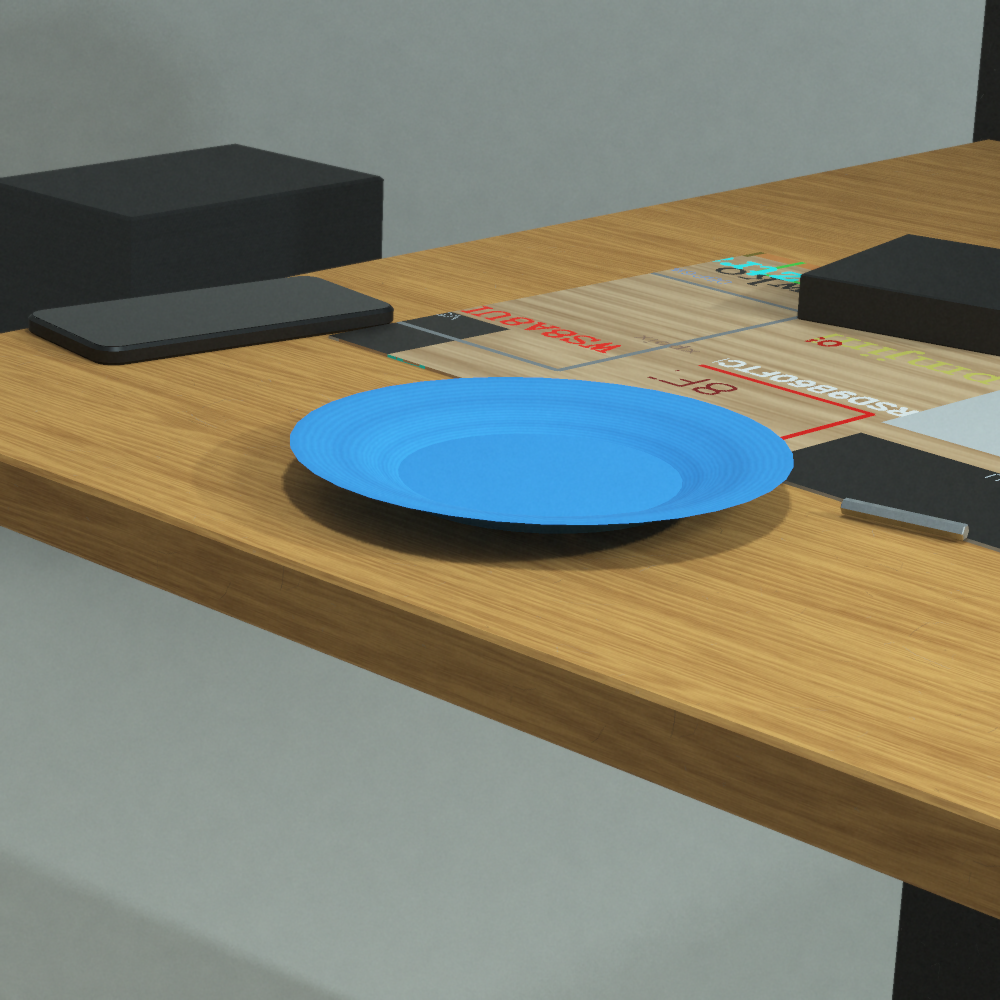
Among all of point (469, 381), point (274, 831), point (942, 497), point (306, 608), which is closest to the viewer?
point (306, 608)

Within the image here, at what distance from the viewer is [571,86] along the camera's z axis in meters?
4.289

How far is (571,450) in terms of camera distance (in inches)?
39.60

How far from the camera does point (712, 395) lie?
110.2cm

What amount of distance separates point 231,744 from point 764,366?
1727 millimetres

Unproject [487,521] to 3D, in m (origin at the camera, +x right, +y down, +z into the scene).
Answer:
(-0.004, 0.007, 0.919)

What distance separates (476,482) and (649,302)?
0.311 meters

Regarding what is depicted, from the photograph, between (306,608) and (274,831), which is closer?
(306,608)

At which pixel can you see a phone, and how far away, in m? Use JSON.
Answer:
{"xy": [208, 319], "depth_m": 1.162}

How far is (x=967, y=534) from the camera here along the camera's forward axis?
0.936 m

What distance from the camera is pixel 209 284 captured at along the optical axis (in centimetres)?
334.8

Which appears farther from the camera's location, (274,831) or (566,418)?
(274,831)

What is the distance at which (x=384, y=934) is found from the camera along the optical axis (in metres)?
2.406

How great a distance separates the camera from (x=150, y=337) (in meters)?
1.129

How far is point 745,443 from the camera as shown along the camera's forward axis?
99.1 centimetres

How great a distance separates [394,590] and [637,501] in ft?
0.395

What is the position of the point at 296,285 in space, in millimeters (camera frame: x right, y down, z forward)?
(-94, -99, 1228)

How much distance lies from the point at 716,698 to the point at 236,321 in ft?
1.422
